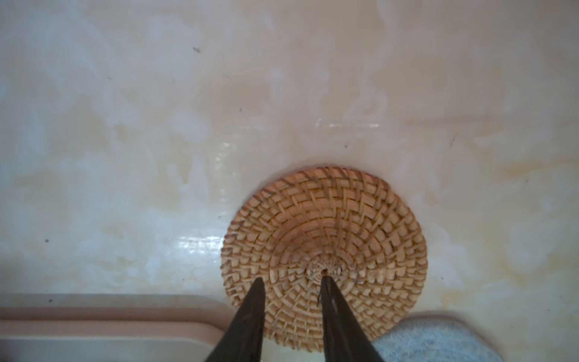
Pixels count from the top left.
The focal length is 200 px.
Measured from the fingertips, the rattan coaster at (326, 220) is 3.4 centimetres away.
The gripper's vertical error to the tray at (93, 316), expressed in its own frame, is 4.4 centimetres down.
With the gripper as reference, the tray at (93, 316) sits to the left.
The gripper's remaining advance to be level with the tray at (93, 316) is 1.4 centimetres.
